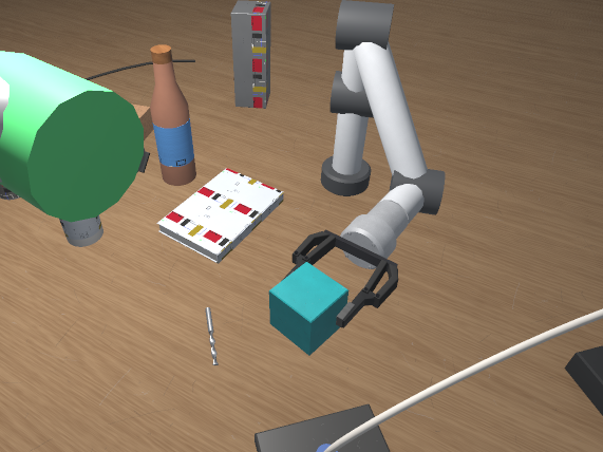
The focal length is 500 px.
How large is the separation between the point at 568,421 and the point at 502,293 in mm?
181

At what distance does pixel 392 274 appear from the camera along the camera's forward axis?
0.592 metres

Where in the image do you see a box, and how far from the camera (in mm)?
[251,53], 965 mm

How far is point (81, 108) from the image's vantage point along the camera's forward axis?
33.2cm

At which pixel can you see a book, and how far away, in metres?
(221,214), 0.766 metres

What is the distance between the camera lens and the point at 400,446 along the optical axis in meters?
0.539

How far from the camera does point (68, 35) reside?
1.299 meters

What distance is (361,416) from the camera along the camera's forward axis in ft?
1.750

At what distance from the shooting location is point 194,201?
787 mm

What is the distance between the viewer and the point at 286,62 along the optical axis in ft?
3.976

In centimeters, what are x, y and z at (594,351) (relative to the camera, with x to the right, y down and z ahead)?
(33.3, 14.3, 59.8)

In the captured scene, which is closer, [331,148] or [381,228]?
[381,228]

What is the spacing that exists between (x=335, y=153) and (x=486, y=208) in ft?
0.857

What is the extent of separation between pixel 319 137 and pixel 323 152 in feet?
0.166

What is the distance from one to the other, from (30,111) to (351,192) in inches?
22.73

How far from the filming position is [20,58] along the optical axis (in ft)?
1.211

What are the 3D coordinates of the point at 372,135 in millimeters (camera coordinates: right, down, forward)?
(137, -177, 983)
